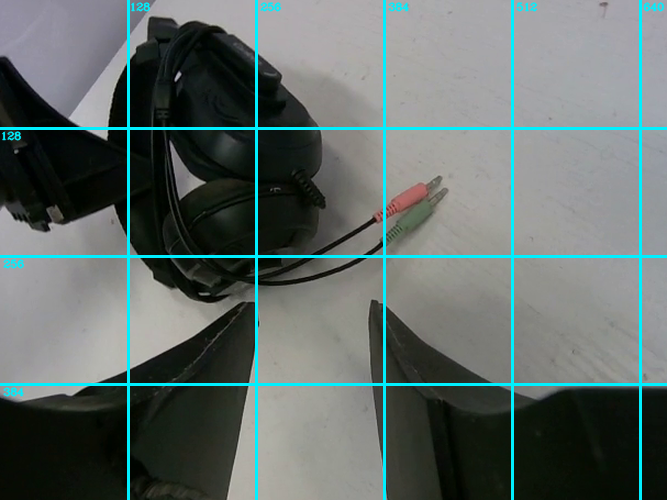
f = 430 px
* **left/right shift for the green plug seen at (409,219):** 4.8 centimeters right.
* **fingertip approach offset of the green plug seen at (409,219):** 8.5 centimeters.
